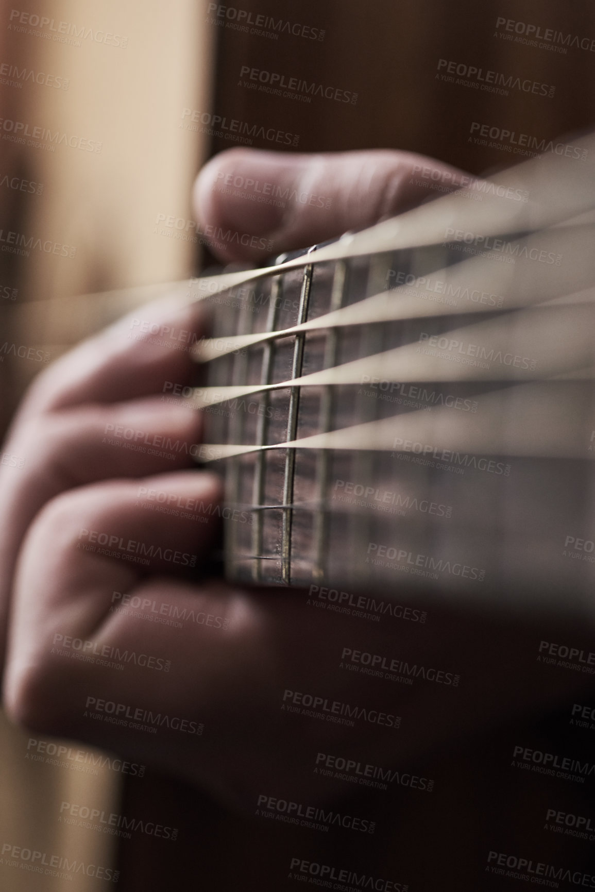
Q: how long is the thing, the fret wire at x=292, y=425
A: 4.9 centimeters
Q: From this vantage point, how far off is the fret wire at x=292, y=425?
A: 11.7 centimeters
